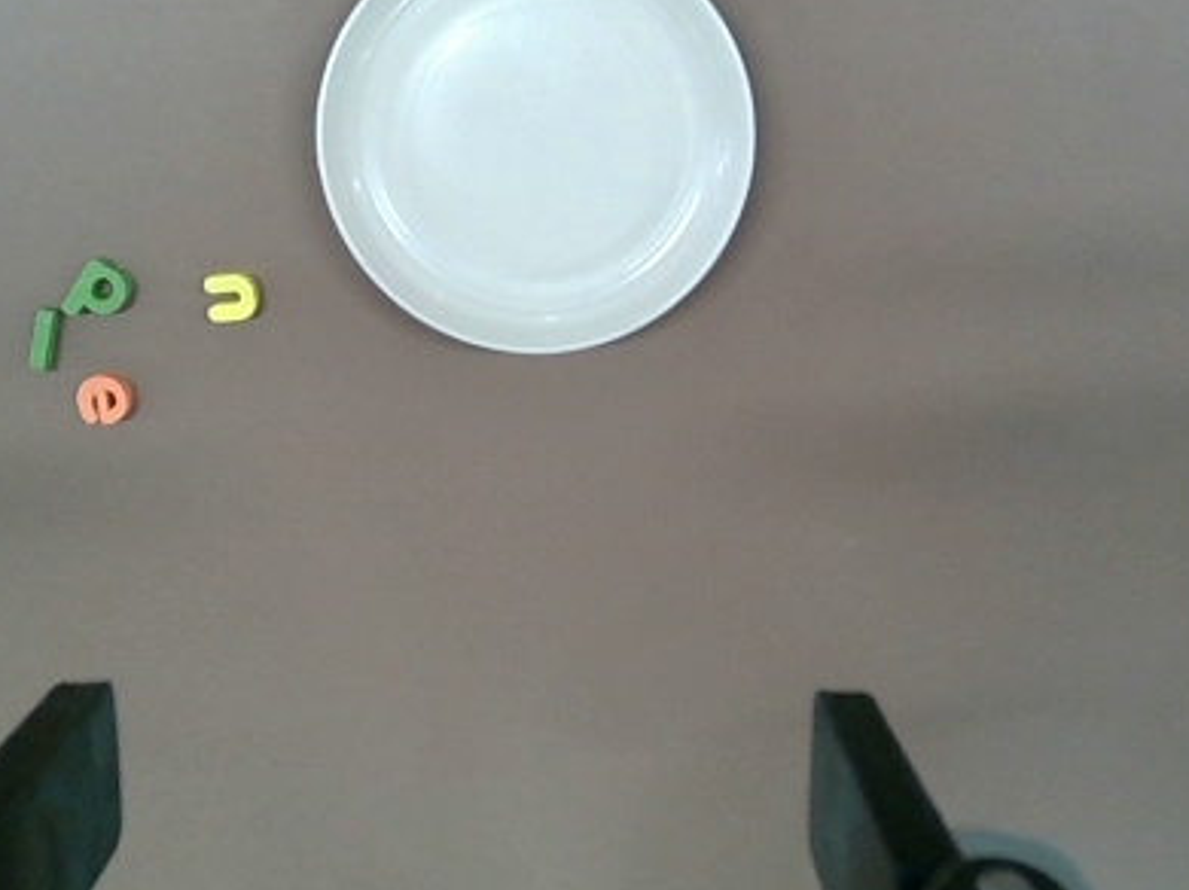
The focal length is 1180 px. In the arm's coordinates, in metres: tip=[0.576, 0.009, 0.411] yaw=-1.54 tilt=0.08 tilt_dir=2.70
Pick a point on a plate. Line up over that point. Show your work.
Plate: pixel (535, 114)
Going straight down, the gripper lands at: (553, 252)
Offset right in the image: about -0.008 m
Offset up in the image: about 0.066 m
Image right, in the arm's axes = (cos(yaw), sin(yaw)) = (cos(-1.54), sin(-1.54)) = (0.031, -1.000)
Image up, in the arm's axes = (-sin(yaw), cos(yaw)) = (1.000, 0.031)
Move = offset right * image right + offset up * image up = -0.008 * (0.031, -1.000) + 0.066 * (1.000, 0.031) = (0.066, 0.010) m
Target = tip + move = (0.576, 0.009) + (0.066, 0.010) = (0.642, 0.019) m
Length of the move = sqrt(0.066^2 + 0.010^2) = 0.067 m
Lined up before the move (within 0.02 m)? 0.067 >= 0.02, so no
